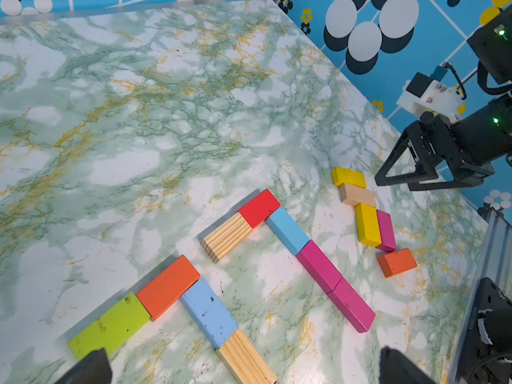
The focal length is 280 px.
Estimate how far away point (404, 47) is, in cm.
62.9
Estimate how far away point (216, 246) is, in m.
0.321
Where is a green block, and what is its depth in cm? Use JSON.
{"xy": [108, 326], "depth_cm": 24.5}
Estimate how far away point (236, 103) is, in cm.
47.1
